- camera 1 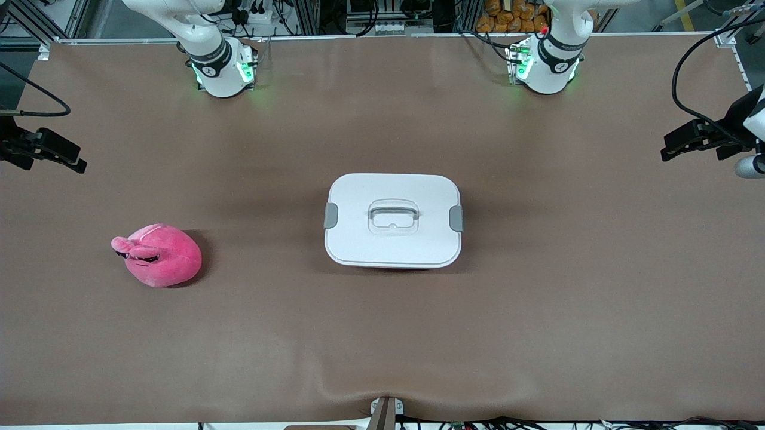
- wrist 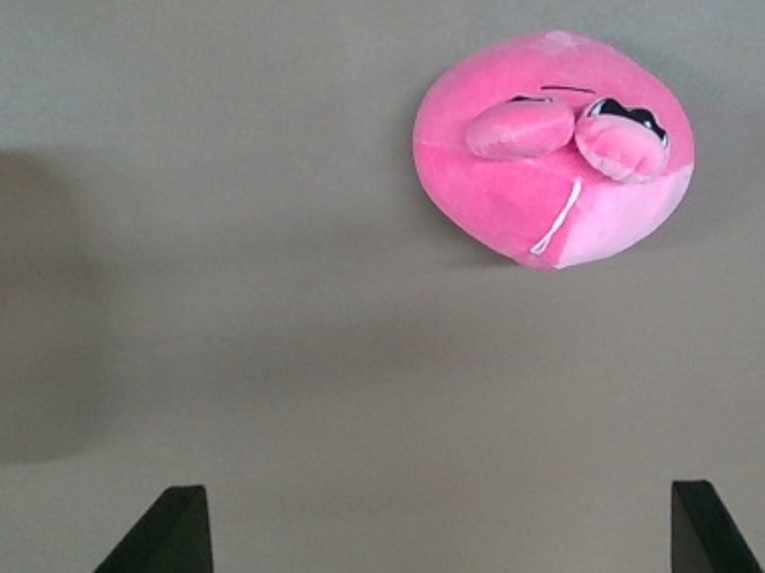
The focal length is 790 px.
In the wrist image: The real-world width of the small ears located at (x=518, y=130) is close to 35 mm.
